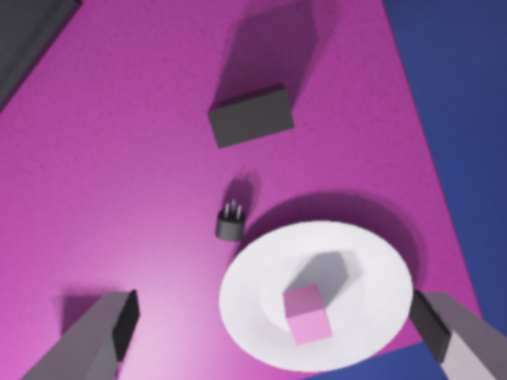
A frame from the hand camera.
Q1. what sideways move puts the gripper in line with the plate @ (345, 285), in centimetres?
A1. I'd say 11.5 cm to the right.

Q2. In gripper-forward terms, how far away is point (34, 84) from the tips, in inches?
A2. Still 10.1 in.

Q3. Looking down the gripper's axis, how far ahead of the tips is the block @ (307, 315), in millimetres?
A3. Around 206 mm to go.

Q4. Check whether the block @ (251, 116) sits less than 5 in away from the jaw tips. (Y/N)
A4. N

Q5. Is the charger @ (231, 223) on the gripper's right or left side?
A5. Left!

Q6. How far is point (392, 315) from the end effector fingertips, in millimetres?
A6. Estimated at 365 mm.

